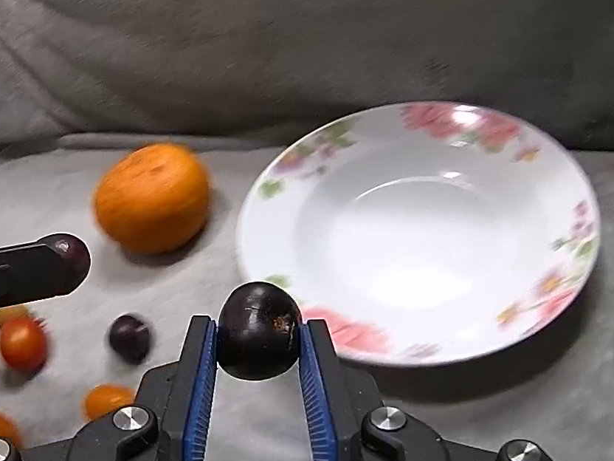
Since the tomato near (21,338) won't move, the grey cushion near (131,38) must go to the left in the image to meet it.
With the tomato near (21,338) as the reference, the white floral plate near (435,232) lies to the right in the picture.
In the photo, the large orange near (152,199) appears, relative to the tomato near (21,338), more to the right.
